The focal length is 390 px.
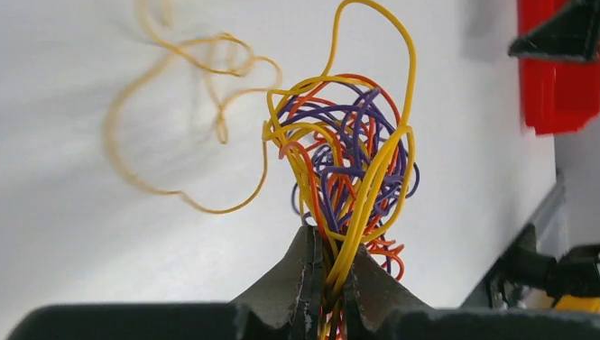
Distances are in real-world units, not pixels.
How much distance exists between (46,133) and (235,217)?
12.8 cm

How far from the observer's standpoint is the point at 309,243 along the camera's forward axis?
0.390 ft

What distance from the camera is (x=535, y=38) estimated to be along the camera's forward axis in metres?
0.431

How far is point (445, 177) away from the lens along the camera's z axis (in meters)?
0.479

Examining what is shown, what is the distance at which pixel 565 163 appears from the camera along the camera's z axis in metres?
0.799

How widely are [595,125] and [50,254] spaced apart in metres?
0.901

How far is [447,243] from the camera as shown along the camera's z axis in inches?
19.55

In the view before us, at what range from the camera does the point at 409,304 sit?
0.074 m

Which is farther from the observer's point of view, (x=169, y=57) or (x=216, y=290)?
(x=216, y=290)

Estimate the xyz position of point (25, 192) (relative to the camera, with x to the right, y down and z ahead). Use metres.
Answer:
(-0.144, 0.012, 0.219)

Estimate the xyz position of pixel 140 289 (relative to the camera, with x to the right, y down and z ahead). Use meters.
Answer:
(-0.102, 0.077, 0.258)

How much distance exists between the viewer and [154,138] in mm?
258

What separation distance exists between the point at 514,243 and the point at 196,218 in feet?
1.913

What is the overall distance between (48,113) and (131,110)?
42 millimetres

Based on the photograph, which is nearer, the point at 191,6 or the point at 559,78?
the point at 191,6

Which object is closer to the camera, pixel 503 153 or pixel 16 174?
pixel 16 174

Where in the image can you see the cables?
[347, 148]

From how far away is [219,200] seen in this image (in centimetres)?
28.9
